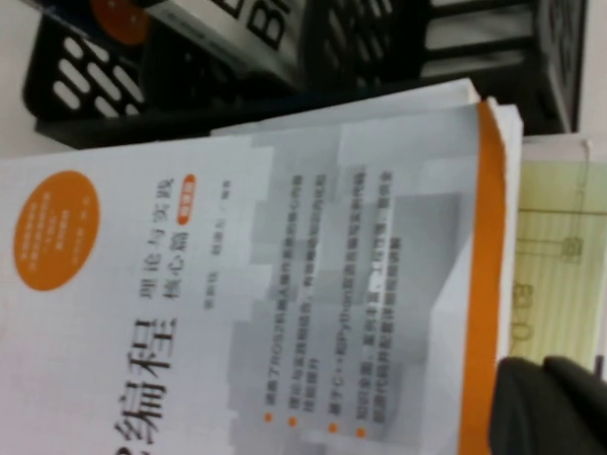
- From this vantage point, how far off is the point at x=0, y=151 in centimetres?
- 47.3 centimetres.
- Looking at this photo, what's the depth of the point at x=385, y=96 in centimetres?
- 20.8 centimetres.
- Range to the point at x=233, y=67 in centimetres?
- 29.8 centimetres.
